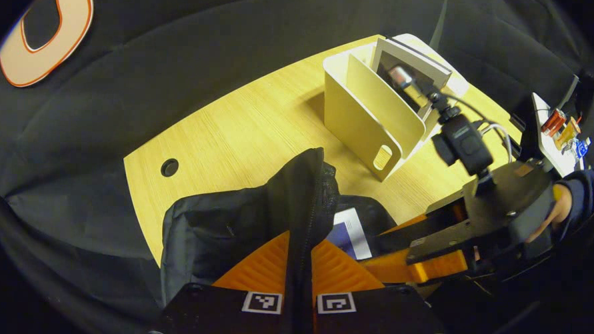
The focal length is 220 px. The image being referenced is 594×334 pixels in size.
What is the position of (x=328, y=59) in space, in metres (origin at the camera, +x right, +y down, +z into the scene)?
(0.063, -0.238, 0.364)

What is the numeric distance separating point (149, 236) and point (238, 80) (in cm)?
53.6

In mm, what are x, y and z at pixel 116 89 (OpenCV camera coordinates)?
(-397, -184, 309)

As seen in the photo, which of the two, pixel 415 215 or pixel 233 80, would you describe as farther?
pixel 233 80

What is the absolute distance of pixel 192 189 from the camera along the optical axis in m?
0.454

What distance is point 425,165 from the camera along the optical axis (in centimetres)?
45.5

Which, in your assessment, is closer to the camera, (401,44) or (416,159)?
(401,44)

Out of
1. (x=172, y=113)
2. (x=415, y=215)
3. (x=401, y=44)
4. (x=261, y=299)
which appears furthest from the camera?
(x=172, y=113)

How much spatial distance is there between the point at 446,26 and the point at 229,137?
3.710 feet

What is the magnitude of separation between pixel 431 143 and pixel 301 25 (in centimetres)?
51.4

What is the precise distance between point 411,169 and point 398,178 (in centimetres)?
4.5

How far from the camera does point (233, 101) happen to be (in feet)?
1.859

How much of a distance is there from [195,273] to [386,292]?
339mm

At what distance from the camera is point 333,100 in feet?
1.332

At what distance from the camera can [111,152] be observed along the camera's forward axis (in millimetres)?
436

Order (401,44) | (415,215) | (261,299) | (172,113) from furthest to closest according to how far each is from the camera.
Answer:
(172,113) > (415,215) > (401,44) > (261,299)

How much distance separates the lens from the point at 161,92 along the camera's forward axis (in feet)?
1.349

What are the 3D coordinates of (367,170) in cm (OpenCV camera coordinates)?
(15.8, 1.0, 45.9)

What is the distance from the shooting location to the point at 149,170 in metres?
0.479

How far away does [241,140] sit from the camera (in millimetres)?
508

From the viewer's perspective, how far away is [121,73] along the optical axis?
289 mm

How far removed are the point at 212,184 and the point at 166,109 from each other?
26.4 cm

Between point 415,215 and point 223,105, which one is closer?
point 415,215
